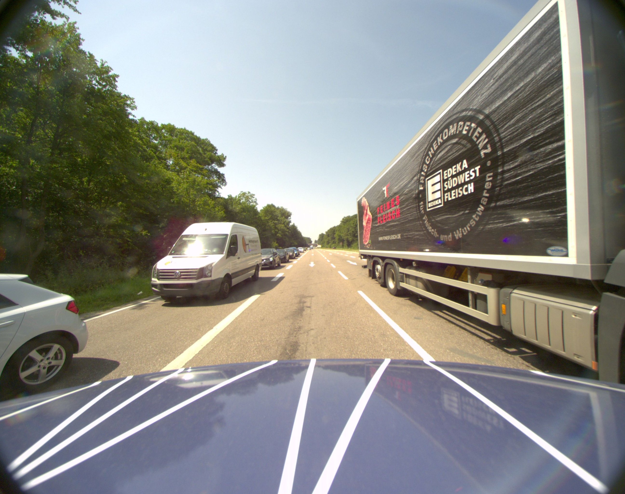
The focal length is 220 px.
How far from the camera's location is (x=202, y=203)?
2622 cm

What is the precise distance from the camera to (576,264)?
6.19 feet

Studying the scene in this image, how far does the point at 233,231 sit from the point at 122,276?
542cm

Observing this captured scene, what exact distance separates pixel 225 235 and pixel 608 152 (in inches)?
311

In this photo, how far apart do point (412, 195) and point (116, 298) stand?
9.44 m

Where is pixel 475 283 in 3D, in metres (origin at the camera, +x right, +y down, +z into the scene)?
(2.74, 0.57, 3.71)

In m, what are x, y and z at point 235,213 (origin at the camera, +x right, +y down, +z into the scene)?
(-14.18, -6.58, 39.75)

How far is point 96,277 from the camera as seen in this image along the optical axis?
8589 millimetres

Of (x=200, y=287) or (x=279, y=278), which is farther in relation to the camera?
(x=279, y=278)

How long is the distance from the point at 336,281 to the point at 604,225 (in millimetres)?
8862

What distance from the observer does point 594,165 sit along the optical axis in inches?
69.8

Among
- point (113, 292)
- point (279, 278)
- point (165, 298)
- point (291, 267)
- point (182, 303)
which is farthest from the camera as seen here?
point (291, 267)

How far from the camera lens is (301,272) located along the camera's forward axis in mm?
14162

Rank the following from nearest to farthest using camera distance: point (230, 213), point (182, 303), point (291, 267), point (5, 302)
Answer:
point (5, 302) → point (182, 303) → point (291, 267) → point (230, 213)

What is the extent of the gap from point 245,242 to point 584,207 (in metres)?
8.85

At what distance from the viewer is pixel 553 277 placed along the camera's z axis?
2.08 metres

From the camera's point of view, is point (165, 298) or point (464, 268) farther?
point (165, 298)

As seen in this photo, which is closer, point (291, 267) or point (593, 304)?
point (593, 304)

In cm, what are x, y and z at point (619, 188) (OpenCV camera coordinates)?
(244, -48, 175)

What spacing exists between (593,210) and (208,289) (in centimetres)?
686

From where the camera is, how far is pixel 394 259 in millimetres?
5957

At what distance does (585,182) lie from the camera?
5.82ft

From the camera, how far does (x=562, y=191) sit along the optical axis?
1961 millimetres
